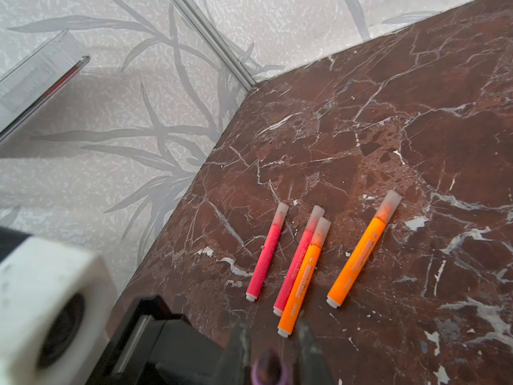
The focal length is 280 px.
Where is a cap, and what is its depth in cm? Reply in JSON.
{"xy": [393, 198], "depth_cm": 30.9}
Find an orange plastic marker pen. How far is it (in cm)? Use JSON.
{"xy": [360, 255], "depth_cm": 29.3}
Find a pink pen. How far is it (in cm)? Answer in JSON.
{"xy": [255, 286], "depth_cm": 36.1}
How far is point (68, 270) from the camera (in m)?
0.072
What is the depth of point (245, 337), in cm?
8.4
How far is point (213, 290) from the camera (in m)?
0.423
